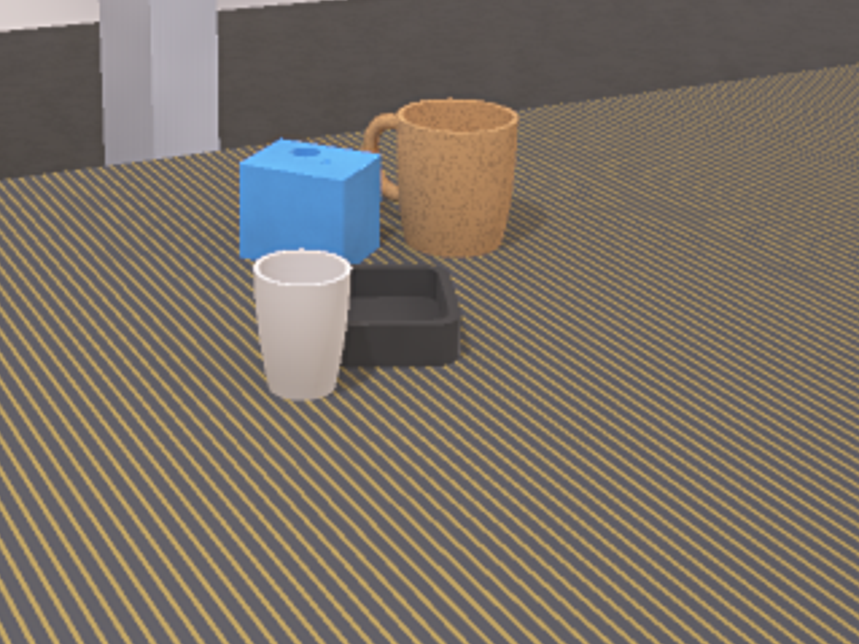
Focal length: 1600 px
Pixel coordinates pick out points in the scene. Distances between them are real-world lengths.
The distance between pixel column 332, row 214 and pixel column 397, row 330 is 13.3 centimeters.
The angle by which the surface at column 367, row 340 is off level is 89°.
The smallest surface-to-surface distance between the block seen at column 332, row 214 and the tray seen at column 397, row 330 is 4.0 centimeters.
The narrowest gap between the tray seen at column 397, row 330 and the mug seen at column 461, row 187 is 6.9 centimeters.
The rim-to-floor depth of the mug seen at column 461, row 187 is 8.0 centimeters.
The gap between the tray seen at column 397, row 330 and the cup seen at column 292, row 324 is 0.8 centimeters.
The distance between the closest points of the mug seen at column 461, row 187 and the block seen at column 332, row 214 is 1.2 centimeters.
